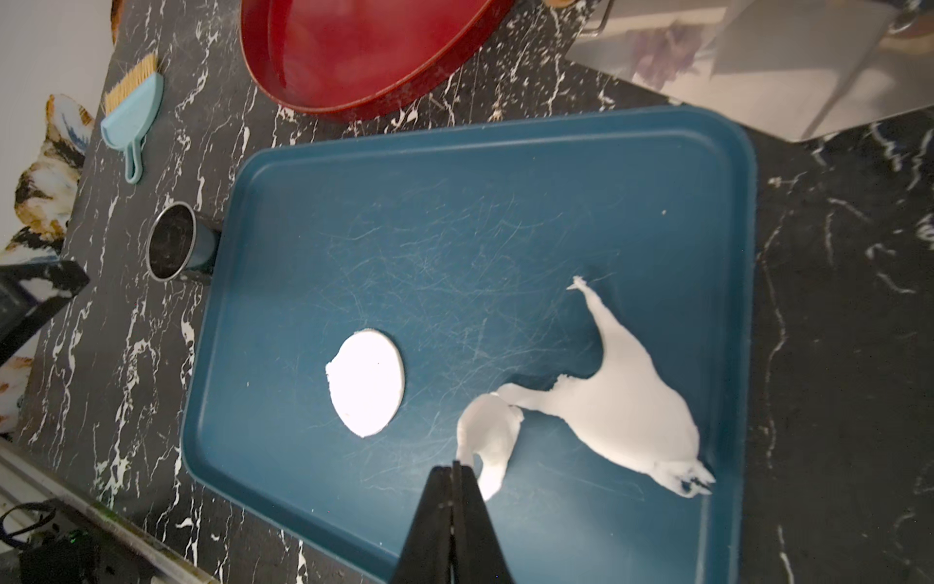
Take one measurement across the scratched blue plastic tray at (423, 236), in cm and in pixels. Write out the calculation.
Real size ≈ 39.3 cm
Edge pixels: (200, 334), (748, 349)
Size in pixels = √((748 − 200)² + (349 − 334)²) = 548 px
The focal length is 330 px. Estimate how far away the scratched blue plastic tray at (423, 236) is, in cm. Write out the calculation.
Depth = focal length × real size / size in pixels = 330 × 39.3 / 548 = 23.7 cm
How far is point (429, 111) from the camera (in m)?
0.250
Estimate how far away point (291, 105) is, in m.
0.273
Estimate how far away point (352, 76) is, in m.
0.285
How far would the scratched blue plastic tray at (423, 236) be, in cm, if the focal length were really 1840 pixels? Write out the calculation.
Depth = focal length × real size / size in pixels = 1840 × 39.3 / 548 = 132.0 cm
